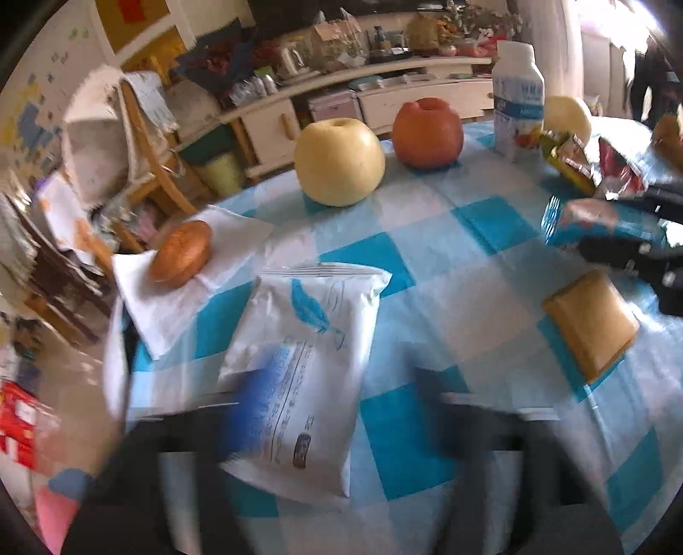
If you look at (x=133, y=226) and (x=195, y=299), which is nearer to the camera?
(x=195, y=299)

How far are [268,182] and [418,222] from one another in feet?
0.663

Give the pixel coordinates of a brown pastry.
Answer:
[591,324]

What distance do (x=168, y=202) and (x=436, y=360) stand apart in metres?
1.843

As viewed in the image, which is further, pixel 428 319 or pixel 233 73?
pixel 233 73

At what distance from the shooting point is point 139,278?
22.7 cm

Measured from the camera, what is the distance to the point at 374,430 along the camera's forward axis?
115 mm

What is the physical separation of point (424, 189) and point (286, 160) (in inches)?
45.90

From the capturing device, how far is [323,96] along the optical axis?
985 mm

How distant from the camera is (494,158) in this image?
23.0cm

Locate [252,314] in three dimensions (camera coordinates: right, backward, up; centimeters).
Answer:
(-5.7, -15.8, -2.0)

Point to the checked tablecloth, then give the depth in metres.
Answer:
[448,265], 0.164 metres

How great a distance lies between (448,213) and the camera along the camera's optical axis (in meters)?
0.193

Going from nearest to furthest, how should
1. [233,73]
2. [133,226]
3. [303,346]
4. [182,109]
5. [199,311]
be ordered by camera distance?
[303,346] → [199,311] → [233,73] → [182,109] → [133,226]

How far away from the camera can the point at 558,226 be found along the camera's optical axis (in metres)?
0.113

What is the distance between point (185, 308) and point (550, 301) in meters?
0.277

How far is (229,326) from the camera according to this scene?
178mm

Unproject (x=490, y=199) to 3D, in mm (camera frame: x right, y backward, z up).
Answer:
(126, -191, 71)

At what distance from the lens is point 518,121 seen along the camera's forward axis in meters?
0.182
